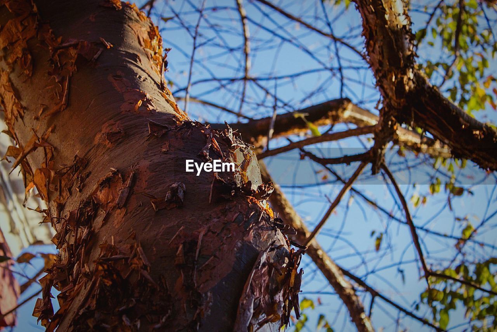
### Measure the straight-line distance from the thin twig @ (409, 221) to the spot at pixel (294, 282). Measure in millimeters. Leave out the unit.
708

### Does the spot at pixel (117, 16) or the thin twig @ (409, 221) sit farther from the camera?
thin twig @ (409, 221)

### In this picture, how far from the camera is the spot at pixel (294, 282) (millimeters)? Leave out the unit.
725

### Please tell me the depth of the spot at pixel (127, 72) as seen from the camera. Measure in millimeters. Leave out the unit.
927

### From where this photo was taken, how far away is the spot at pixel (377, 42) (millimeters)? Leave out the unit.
1171

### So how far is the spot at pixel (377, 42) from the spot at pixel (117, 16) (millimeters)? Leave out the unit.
500

